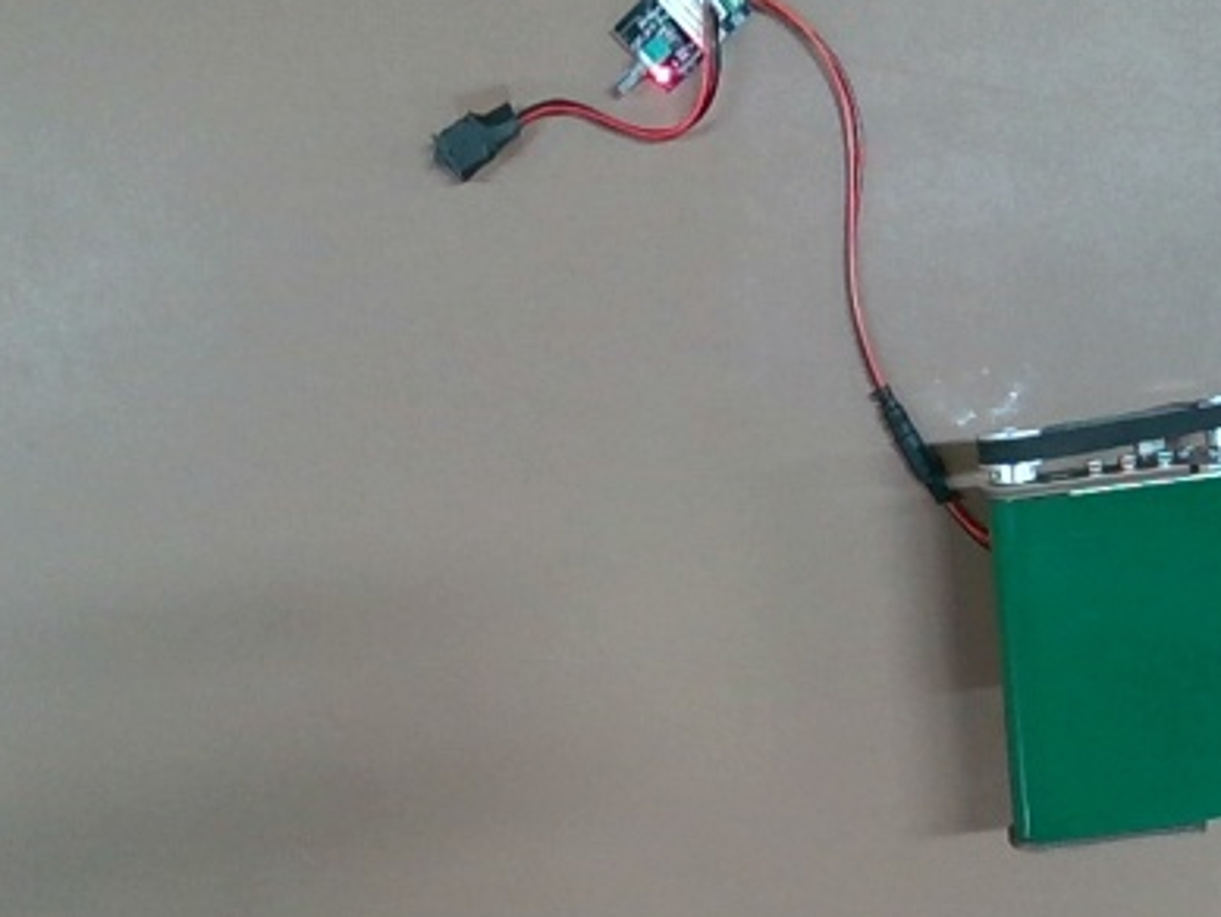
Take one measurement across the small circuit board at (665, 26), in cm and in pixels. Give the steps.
Actual span ≈ 3.5 cm
Opposite edges: (640, 0), (699, 61)
Apparent span = √((699 - 640)² + (61 - 0)²) = 85 px
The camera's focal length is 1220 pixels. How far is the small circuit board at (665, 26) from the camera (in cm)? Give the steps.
Distance from the camera = focal length × actual span / apparent span = 1220 × 3.5 / 85 = 50.2 cm
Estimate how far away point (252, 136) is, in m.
0.52
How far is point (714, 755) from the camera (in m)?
0.58
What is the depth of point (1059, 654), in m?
0.51
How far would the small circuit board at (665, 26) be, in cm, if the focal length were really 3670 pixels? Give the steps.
Distance from the camera = focal length × actual span / apparent span = 3670 × 3.5 / 85 = 151.1 cm
